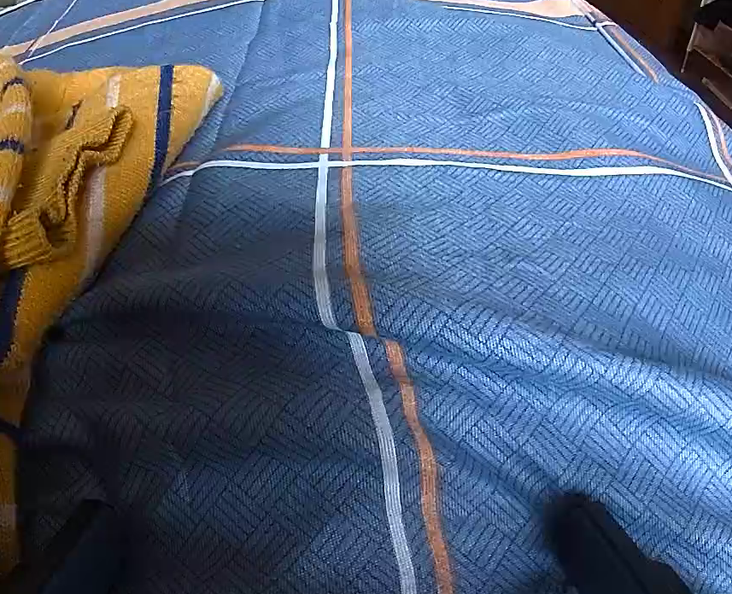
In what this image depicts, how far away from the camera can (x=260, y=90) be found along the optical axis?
0.709ft

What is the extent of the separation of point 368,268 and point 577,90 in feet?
0.531

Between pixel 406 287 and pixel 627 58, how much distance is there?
0.260 metres

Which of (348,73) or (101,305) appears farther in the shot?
(348,73)

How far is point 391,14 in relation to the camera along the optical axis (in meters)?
0.273

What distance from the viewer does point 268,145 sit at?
183 millimetres

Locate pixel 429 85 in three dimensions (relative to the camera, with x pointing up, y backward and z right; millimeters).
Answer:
(93, -217, 28)

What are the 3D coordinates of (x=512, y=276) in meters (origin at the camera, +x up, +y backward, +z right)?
(0.006, -0.141, 0.040)

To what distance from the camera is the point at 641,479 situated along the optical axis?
100mm

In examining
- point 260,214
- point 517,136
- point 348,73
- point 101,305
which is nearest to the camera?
point 101,305

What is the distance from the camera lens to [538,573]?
89 mm

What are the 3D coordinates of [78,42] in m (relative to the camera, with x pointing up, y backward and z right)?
(0.183, -0.293, -0.194)

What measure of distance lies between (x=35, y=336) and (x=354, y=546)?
0.093 metres

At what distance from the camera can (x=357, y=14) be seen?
0.901 feet

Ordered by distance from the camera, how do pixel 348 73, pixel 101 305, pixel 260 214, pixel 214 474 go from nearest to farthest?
pixel 214 474 → pixel 101 305 → pixel 260 214 → pixel 348 73

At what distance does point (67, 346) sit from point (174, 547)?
0.203ft

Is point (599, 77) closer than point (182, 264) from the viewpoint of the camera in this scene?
No

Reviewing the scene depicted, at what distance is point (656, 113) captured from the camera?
217mm

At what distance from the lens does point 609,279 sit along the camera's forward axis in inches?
5.54

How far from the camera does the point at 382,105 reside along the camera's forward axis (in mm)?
205

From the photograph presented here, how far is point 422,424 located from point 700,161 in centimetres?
19.0

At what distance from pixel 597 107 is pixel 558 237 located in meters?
0.103

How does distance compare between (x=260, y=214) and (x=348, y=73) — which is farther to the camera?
(x=348, y=73)
